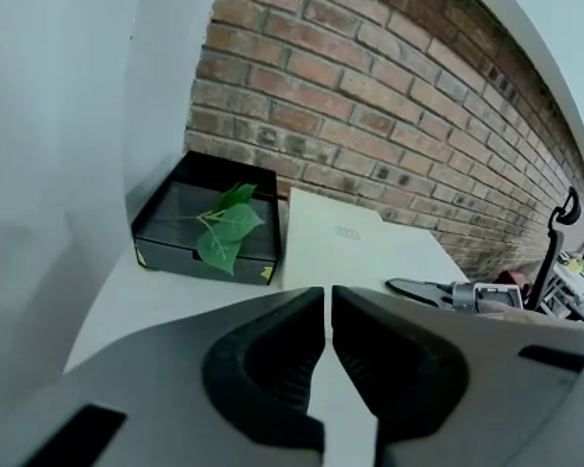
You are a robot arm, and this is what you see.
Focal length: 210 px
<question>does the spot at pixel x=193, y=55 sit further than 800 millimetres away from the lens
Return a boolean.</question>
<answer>false</answer>
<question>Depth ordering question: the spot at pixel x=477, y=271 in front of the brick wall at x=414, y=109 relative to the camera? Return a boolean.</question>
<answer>false</answer>
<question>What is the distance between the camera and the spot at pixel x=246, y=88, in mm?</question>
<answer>Somewhere near 389 millimetres.</answer>
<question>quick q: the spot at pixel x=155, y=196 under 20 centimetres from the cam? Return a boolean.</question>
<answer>false</answer>
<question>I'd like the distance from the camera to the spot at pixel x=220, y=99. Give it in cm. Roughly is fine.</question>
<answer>Maybe 40 centimetres.</answer>
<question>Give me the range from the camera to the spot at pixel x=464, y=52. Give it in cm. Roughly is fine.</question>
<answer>Around 32 centimetres.</answer>
